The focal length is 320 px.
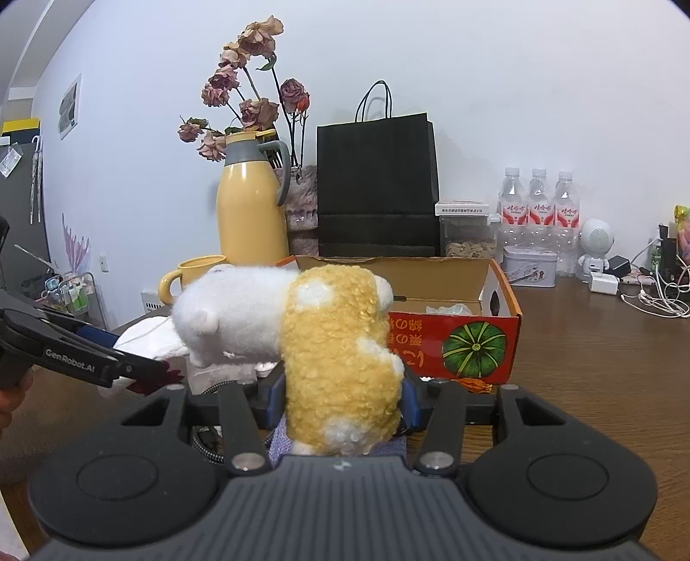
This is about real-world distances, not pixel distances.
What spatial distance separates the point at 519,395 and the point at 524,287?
52.1cm

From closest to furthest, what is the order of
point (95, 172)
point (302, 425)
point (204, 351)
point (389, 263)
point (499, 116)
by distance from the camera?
point (302, 425), point (204, 351), point (389, 263), point (499, 116), point (95, 172)

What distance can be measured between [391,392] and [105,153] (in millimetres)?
1643

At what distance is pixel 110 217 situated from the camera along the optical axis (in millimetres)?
1193

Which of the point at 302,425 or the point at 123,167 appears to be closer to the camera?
the point at 302,425

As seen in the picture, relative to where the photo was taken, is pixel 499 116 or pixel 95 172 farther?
pixel 95 172

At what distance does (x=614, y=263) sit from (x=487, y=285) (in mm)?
392

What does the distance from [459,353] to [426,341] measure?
3.2 centimetres

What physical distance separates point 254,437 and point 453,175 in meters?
0.700

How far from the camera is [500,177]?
0.610m

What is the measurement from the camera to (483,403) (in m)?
0.086

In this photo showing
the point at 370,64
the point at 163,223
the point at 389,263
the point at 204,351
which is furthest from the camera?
the point at 163,223

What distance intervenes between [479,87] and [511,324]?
0.589 meters

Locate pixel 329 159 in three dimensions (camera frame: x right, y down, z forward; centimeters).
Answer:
(-3.1, -27.2, 64.4)

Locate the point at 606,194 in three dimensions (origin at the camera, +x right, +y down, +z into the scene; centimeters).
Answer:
(58.1, -20.7, 51.2)

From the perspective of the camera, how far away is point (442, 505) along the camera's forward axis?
1.68 inches

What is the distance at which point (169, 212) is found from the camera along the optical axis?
101.7 cm

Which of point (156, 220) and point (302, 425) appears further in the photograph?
point (156, 220)

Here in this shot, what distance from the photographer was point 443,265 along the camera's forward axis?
466 millimetres

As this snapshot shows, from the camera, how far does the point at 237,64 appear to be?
0.556m

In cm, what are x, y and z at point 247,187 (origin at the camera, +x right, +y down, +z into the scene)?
(-17.9, -18.7, 55.5)

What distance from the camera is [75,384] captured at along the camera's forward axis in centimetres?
28.0

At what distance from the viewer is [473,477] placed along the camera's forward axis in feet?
0.161
